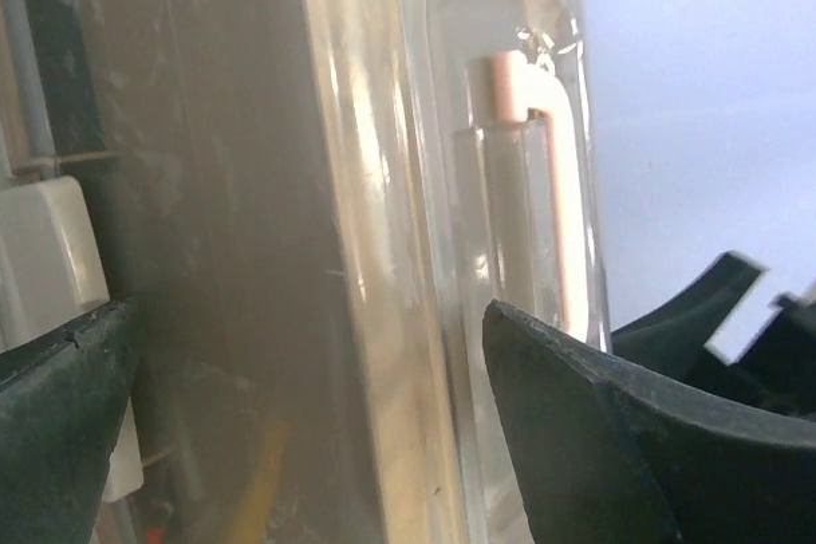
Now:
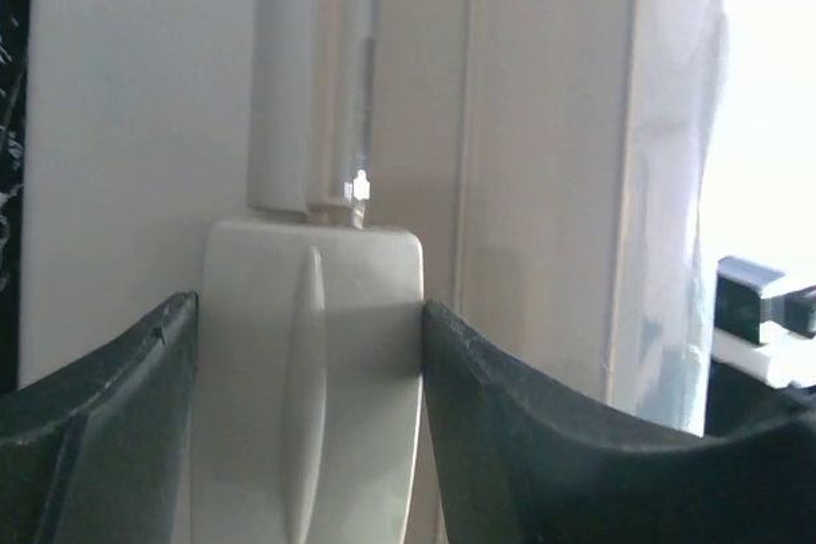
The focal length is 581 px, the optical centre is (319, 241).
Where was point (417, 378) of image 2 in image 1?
moved
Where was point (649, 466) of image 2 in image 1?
on the gripper
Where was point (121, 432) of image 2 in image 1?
on the gripper
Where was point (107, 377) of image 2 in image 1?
on the gripper
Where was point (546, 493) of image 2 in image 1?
on the gripper
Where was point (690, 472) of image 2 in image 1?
on the gripper
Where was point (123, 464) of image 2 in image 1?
on the gripper
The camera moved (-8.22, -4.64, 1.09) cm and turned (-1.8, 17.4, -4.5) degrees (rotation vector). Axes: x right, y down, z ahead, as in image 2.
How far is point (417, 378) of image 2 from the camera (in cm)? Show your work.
Same point in image 1: it moved, so can't triangulate
Estimated depth ≈ 13.5 cm
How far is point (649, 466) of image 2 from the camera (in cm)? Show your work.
Same point in image 1: it moves with the camera, so can't triangulate
Estimated depth ≈ 4.6 cm
